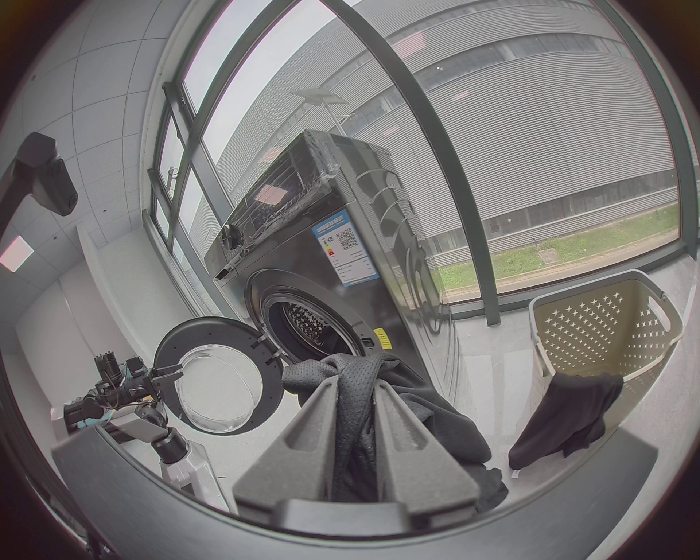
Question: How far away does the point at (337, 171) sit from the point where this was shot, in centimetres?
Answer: approximately 23.7cm

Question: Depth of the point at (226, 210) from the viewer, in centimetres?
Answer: approximately 130.3cm

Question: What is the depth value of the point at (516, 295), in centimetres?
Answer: approximately 72.4cm

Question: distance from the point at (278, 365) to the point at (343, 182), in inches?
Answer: approximately 23.9in

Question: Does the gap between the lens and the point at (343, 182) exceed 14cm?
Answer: yes

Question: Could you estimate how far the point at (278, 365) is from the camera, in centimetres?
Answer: approximately 59.6cm

